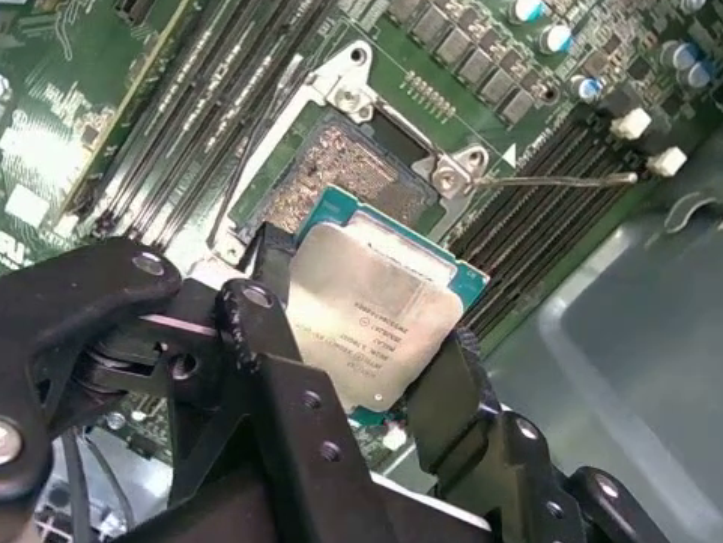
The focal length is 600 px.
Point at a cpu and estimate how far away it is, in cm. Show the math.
Location: (372, 315)
Opposite edges: (291, 265), (434, 353)
Size in pixels = sqrt((434 - 291)^2 + (353 - 265)^2) = 168 px
Physical size ≈ 4.3 cm
Distance from the camera = focal length * physical size / size in pixels = 600 * 4.3 / 168 = 15.4 cm
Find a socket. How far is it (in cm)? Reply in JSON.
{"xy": [346, 172], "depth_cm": 21.8}
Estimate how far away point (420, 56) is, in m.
0.203
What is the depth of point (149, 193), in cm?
22.0
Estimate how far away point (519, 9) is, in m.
0.190
